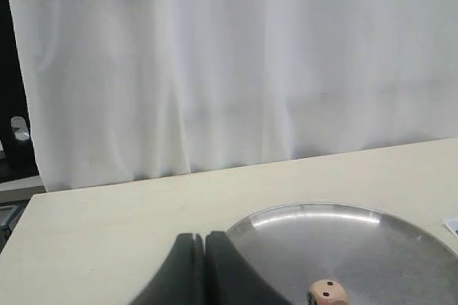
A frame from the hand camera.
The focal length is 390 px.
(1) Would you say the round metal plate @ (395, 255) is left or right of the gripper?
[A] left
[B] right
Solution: B
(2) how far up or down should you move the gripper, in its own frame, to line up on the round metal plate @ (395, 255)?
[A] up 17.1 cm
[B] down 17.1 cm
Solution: B
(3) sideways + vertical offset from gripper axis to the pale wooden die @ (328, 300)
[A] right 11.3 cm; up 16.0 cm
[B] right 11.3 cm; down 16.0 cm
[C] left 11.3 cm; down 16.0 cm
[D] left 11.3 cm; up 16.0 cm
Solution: B
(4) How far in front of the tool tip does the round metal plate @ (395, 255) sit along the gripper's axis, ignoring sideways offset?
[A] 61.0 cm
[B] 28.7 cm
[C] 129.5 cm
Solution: B
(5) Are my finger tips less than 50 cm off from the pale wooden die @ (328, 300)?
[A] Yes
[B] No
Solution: A
